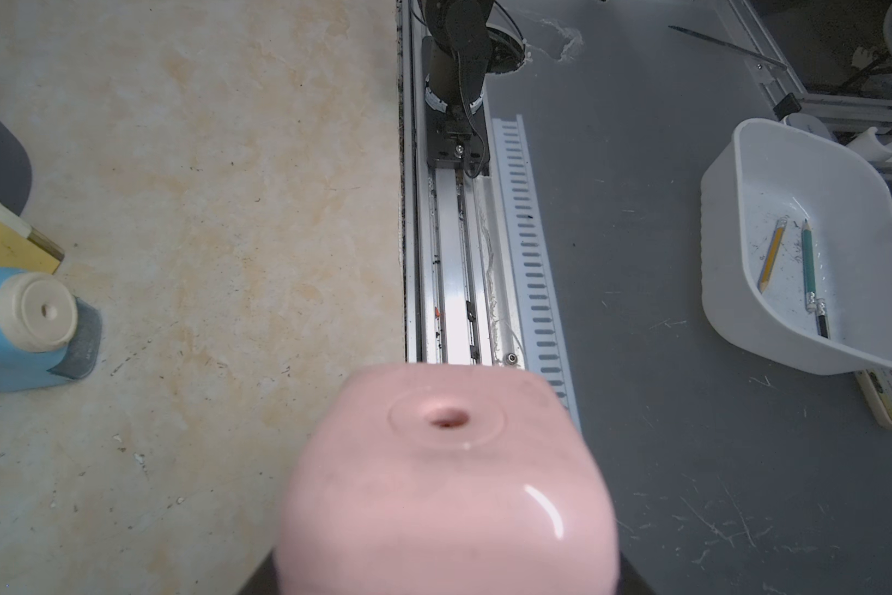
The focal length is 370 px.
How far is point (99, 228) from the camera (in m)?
0.321
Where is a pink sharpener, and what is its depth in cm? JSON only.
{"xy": [446, 499], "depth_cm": 5.5}
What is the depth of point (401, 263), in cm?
34.5
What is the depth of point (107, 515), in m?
0.241
